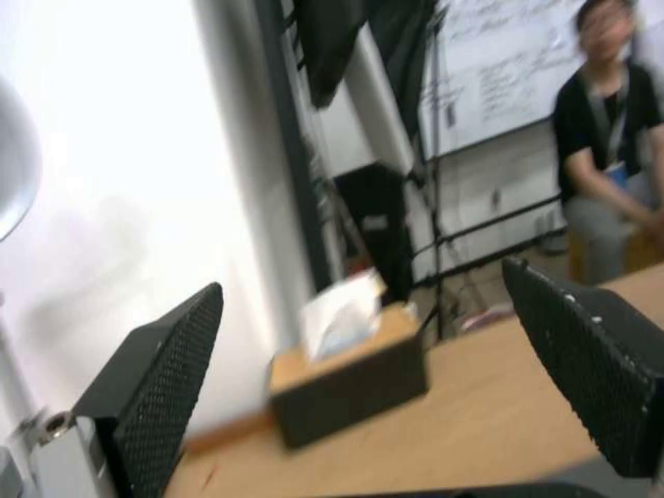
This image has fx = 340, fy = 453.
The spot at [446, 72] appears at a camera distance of 2.28 metres.
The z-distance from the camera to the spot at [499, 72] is 2.30 metres.
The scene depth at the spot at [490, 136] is 2.38 metres.
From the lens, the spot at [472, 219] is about 2.63 metres away.
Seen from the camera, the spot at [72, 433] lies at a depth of 0.06 metres.
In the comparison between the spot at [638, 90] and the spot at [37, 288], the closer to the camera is the spot at [37, 288].
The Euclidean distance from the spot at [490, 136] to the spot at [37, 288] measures 2.56 metres.
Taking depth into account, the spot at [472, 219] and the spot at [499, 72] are 0.81 metres apart.
